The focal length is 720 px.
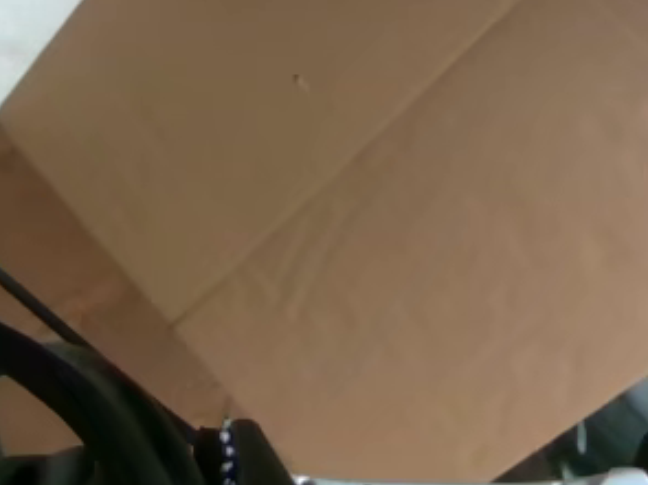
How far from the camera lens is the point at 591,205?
0.863 metres

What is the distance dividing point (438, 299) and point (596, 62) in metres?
0.319

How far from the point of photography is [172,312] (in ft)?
3.233

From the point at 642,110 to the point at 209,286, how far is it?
21.65 inches

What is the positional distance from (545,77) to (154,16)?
0.481 m

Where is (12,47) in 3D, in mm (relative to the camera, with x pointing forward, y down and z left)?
(872, -257, 408)

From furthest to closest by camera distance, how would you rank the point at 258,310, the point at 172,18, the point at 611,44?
the point at 258,310
the point at 172,18
the point at 611,44

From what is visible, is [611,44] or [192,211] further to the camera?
[192,211]

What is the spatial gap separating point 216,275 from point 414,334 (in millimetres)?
265

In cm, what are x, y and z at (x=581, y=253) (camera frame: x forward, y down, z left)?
(87.4, 1.1, -28.3)

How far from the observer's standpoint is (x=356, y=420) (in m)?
0.965

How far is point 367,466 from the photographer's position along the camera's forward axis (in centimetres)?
97.3

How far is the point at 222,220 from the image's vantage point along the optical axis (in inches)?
37.11

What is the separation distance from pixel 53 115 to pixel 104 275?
243mm

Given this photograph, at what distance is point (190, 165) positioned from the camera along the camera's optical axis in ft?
3.068

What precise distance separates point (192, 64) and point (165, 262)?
10.70 inches

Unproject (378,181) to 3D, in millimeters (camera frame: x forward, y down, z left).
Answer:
(896, -76, -62)

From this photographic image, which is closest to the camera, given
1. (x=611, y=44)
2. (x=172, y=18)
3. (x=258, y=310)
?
(x=611, y=44)

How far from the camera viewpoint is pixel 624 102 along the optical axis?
32.87 inches

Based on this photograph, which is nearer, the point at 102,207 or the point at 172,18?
the point at 172,18

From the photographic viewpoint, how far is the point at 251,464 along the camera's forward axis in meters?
0.081

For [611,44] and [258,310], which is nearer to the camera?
[611,44]

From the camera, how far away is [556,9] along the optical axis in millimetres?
827
